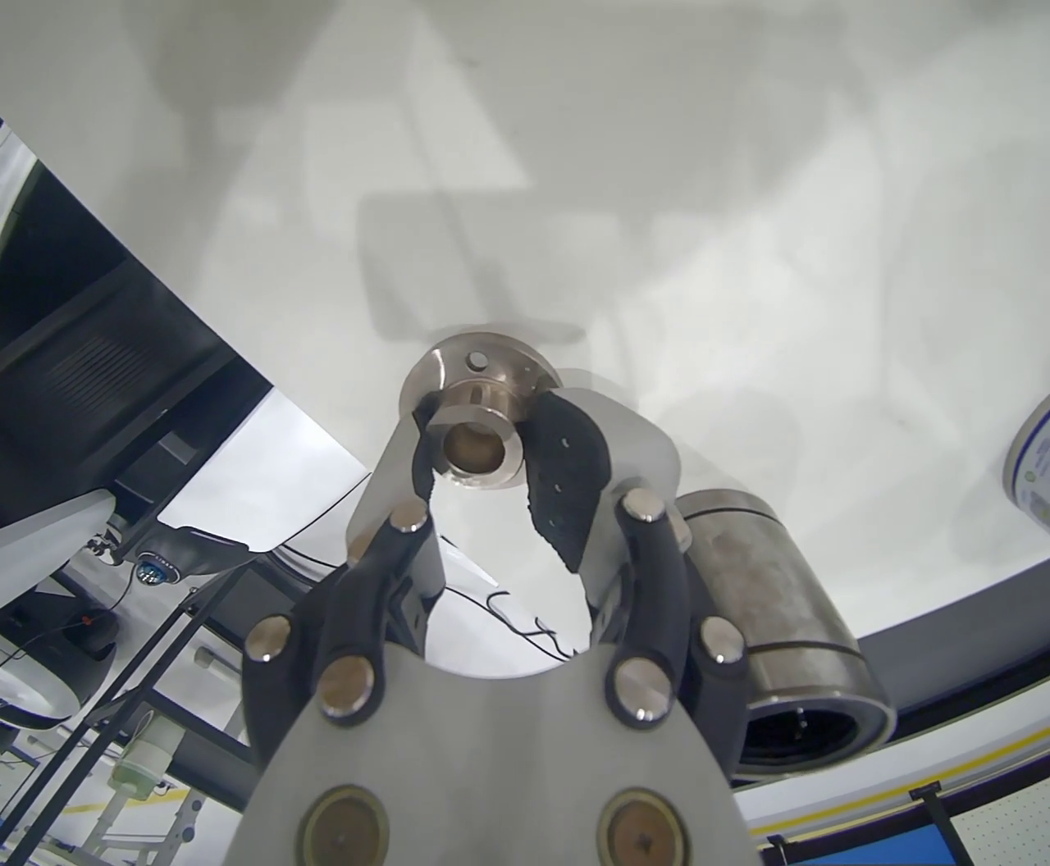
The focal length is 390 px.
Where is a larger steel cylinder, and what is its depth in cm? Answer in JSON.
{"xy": [772, 607], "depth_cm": 9.8}
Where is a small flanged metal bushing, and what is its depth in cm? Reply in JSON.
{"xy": [475, 409], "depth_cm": 11.1}
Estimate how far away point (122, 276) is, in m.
0.440
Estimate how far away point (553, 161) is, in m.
0.097
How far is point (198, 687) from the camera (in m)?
1.306
